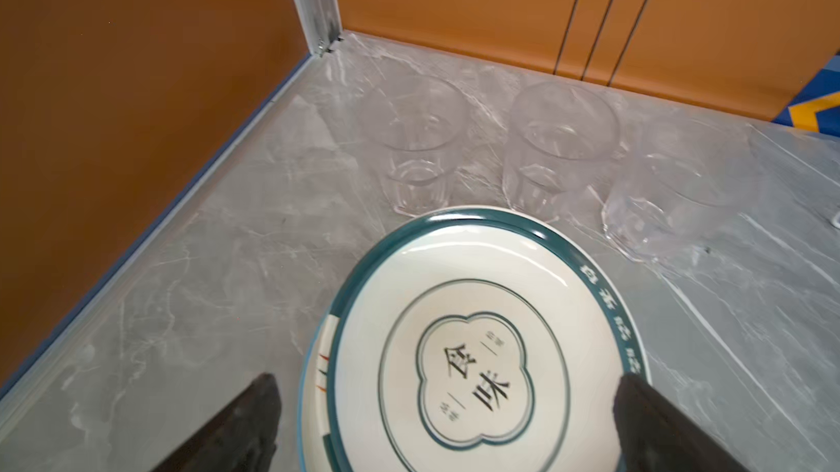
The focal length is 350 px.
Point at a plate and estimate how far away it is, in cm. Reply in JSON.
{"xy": [477, 345], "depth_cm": 22.4}
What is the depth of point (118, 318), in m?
0.255
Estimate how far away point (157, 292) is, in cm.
26.7
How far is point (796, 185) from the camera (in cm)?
35.2
